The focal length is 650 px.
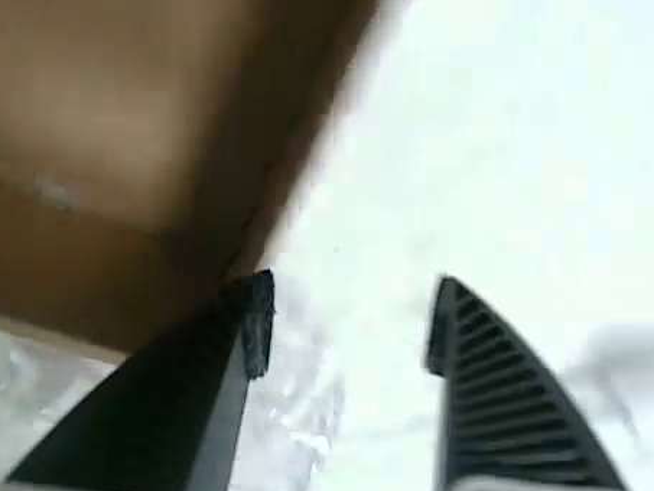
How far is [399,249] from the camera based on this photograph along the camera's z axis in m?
0.178

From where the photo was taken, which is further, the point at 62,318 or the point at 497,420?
the point at 62,318

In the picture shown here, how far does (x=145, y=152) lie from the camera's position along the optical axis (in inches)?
6.59

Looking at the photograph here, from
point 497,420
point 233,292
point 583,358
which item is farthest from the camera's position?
point 583,358

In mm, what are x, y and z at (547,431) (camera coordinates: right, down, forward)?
(31, 26, 94)

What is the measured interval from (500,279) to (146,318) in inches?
3.75

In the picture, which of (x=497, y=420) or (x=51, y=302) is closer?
(x=497, y=420)

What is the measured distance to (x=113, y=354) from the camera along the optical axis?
0.138m

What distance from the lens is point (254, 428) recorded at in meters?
0.202

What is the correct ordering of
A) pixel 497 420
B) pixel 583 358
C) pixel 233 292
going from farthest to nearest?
pixel 583 358 > pixel 233 292 > pixel 497 420

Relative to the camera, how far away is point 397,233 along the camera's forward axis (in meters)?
0.176

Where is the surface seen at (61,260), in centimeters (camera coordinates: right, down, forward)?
(-6.3, 0.4, 15.6)

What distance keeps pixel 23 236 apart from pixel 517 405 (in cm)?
12.1

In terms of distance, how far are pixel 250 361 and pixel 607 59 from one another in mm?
111

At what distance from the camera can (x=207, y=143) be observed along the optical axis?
0.546 feet

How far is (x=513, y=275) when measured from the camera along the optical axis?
0.592 feet

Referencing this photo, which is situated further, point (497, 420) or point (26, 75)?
point (26, 75)

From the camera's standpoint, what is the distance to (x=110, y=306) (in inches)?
5.84

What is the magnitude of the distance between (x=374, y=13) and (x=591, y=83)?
5.6 cm

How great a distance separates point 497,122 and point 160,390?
0.107 metres

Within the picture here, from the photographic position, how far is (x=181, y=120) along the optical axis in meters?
0.164

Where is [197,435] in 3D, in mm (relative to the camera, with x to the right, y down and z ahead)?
(-19, 27, 94)

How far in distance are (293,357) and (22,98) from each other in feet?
0.330
